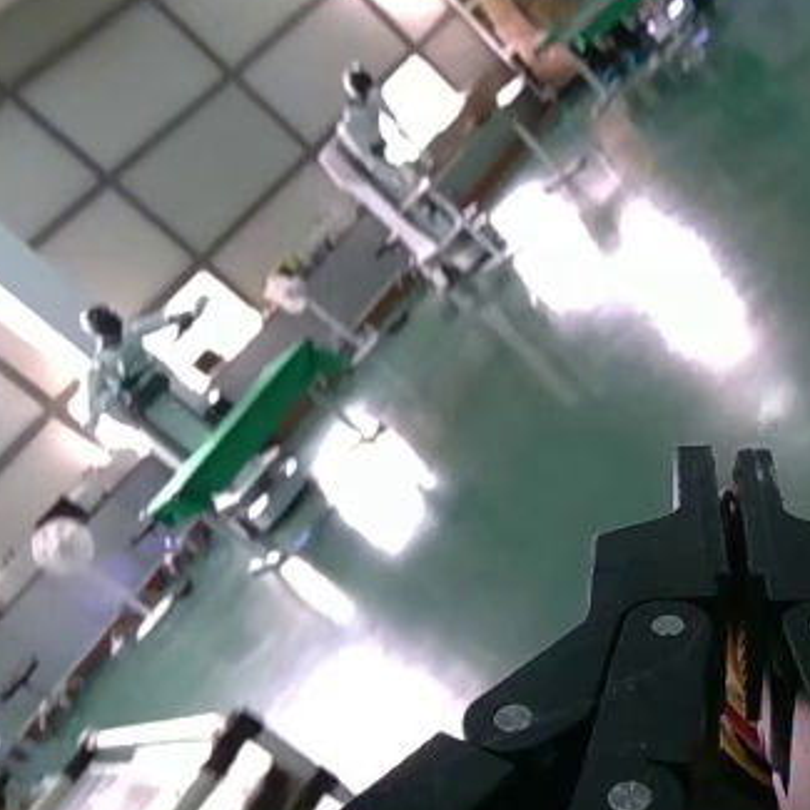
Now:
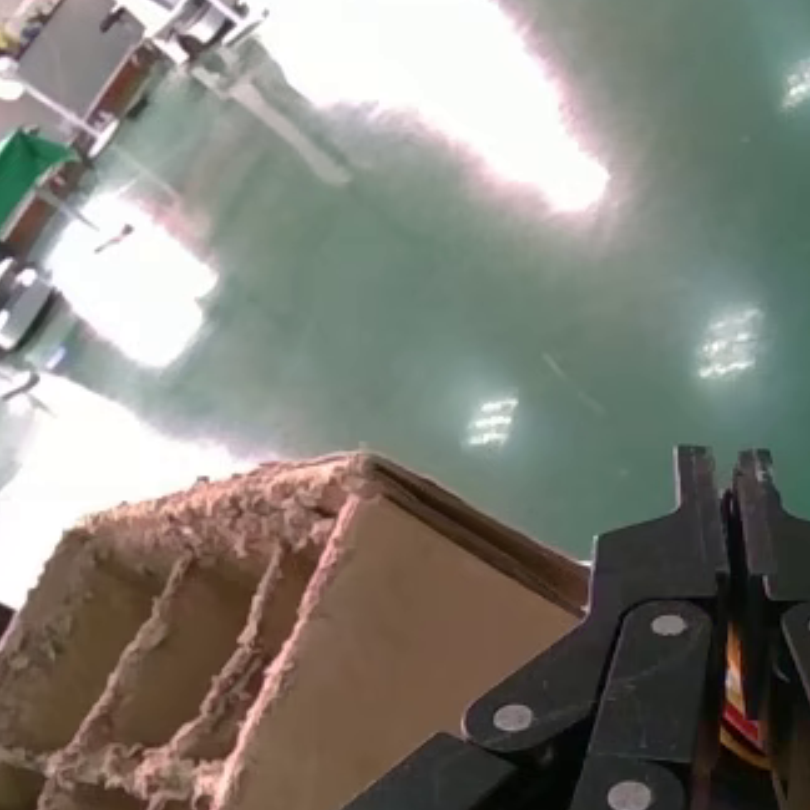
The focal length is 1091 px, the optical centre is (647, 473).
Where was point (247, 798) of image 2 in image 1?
out of view
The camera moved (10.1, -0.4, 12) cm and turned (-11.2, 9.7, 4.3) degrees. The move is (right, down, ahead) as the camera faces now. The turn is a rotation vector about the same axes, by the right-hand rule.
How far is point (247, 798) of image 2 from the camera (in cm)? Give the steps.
In image 1: out of view, so can't triangulate
Estimated depth ≈ 29.6 cm
